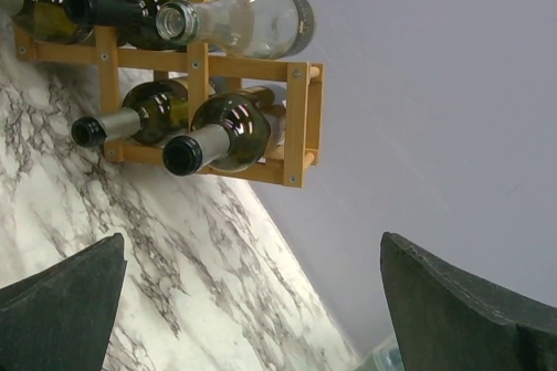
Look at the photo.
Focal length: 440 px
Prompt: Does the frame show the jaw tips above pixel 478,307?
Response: Yes.

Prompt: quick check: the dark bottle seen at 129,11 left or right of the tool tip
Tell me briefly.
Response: Easy: left.

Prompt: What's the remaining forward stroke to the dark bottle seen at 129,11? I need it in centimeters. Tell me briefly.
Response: 30.9 centimetres along the approach axis.

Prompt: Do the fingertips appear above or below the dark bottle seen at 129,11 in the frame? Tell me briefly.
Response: In the frame, the fingertips are below the dark bottle seen at 129,11.

